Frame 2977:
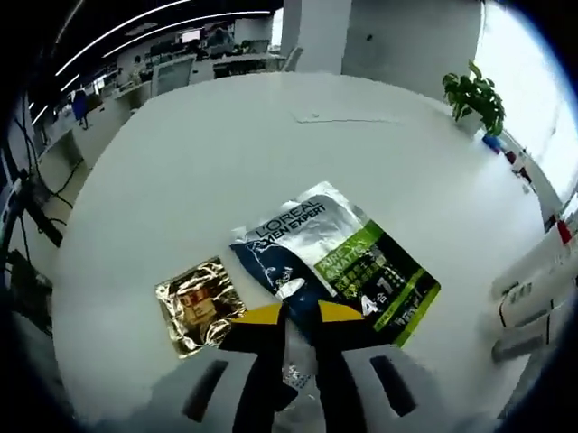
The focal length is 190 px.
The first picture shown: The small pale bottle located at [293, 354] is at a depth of 10 cm.
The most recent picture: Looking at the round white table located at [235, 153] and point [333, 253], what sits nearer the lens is point [333, 253].
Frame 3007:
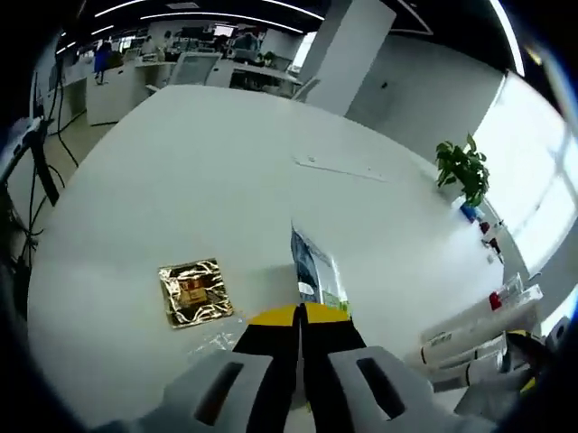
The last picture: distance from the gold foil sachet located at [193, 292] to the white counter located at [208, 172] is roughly 19 cm
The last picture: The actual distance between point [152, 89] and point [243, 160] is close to 152 cm.
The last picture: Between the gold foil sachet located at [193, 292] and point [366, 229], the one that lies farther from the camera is point [366, 229].
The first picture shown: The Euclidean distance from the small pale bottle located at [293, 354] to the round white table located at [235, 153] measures 23 cm.
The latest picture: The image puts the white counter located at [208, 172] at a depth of 27 cm.
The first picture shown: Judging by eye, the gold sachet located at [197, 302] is 12 cm from the camera.
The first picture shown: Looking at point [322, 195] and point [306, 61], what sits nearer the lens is point [322, 195].
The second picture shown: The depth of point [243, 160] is 32 cm.
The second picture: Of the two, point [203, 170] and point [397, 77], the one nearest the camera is point [203, 170].
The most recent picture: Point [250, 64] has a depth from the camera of 207 cm.
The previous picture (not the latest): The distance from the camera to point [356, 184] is 21 cm.
